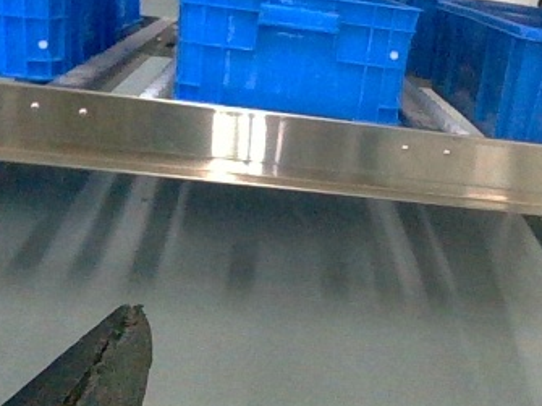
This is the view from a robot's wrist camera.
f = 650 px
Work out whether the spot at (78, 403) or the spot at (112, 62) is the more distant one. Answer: The spot at (112, 62).
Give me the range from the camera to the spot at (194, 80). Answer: 893 mm.
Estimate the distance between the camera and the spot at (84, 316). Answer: 1007 mm.
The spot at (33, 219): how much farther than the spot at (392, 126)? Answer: 405 mm.
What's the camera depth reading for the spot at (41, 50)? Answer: 911 mm.
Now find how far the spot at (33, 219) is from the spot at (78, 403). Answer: 1245 mm.
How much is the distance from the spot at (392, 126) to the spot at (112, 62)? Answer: 454 mm.
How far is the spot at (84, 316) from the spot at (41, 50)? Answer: 392 mm.
